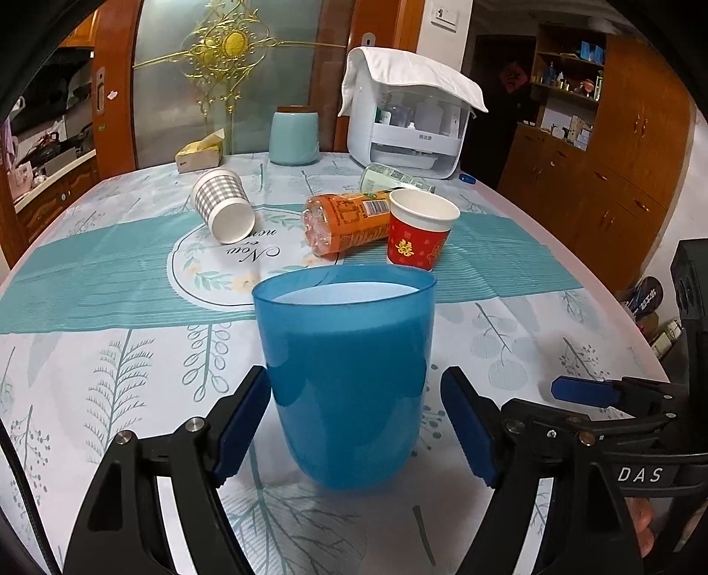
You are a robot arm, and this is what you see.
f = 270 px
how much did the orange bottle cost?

i can't tell the price of the bottle from a photo.

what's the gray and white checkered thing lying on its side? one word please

cup

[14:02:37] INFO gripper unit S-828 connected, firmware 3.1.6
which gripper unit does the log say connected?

unit S-828

Distance from camera to the tissue box seen at [199, 152] minus distance to the checked paper cup seen at [221, 205]: what is it?

~21.4 cm

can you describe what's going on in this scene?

a black gripper is positioned around a blue cup on a table covered with a white and teal leaf-patterned cloth. behind it are paper cups, an orange bottle lying on its side, a teal container and a white storage case with a cloth on top. wooden cabinets and a frosted glass door are in the background.

At what distance from the camera does the green bottle seen at [393, 176] appear?

~36.1 cm

